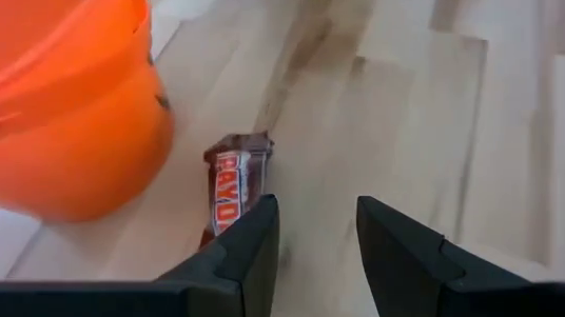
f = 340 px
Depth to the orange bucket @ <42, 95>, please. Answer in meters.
0.109 meters
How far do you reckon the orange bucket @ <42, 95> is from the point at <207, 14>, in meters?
0.200 meters
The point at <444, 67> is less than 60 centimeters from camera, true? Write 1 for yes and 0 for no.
1
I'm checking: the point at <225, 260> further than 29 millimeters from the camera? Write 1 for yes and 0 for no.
1
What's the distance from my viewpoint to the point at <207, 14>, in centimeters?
28.2 centimeters
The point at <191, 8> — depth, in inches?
11.3 inches
